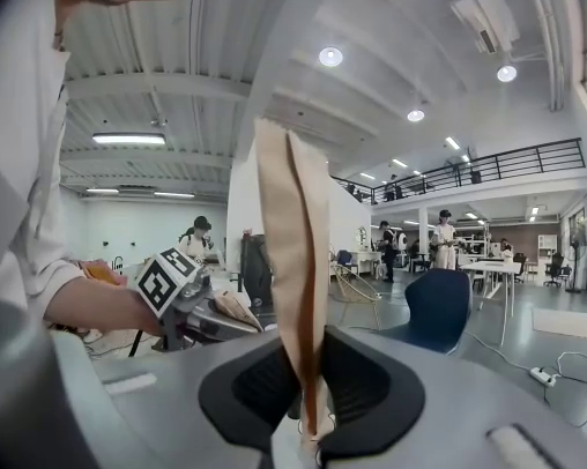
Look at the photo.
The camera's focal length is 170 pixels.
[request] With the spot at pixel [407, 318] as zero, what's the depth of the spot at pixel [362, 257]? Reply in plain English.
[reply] The extra depth of the spot at pixel [362, 257] over the spot at pixel [407, 318] is 2.76 m.
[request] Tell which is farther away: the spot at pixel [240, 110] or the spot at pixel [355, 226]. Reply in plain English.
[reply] In this photo, of the spot at pixel [240, 110] and the spot at pixel [355, 226], the more distant one is the spot at pixel [355, 226].
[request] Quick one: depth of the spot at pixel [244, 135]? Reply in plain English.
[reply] The depth of the spot at pixel [244, 135] is 2.15 m.
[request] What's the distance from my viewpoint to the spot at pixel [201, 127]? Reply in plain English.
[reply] In camera coordinates, the spot at pixel [201, 127] has a depth of 2.32 m.
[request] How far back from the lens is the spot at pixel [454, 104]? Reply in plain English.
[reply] Measured from the camera, the spot at pixel [454, 104] is 3.30 m away.
